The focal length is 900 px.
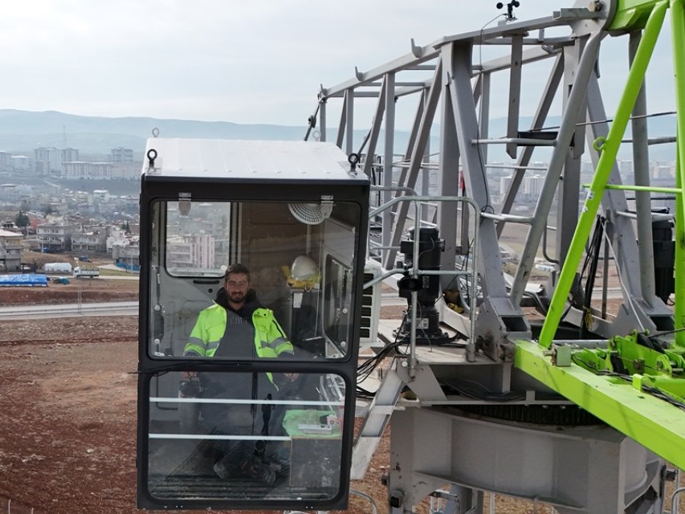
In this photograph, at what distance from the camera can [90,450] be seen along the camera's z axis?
2891cm

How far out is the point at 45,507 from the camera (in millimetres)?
23822

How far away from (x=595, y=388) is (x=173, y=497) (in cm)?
338

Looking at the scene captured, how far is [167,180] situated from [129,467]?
2244cm

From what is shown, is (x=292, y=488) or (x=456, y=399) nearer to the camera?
(x=292, y=488)

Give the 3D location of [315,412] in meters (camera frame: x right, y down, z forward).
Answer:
(-0.22, 1.23, 7.10)

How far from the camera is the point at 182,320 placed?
6.84 m

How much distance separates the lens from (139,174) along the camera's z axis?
6734 mm

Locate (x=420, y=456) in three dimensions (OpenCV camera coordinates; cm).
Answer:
(82, 211, 951)

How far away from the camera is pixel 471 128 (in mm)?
9212

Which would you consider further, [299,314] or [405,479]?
[405,479]

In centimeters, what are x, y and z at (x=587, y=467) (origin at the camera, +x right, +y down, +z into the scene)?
(239, 206, 884)

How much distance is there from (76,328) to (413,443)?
4619cm

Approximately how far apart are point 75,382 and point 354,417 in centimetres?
3318

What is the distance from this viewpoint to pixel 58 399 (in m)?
35.4

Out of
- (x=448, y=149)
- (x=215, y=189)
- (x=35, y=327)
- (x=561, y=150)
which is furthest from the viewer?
(x=35, y=327)

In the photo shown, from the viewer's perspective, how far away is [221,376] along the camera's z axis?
6910mm

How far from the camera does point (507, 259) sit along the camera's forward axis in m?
13.0

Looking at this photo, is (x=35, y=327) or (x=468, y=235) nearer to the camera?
(x=468, y=235)

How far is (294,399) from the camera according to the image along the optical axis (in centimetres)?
703

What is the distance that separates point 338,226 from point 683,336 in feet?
10.4

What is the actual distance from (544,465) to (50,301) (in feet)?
204

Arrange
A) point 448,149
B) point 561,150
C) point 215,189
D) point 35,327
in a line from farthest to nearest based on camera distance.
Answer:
point 35,327 > point 448,149 > point 561,150 > point 215,189
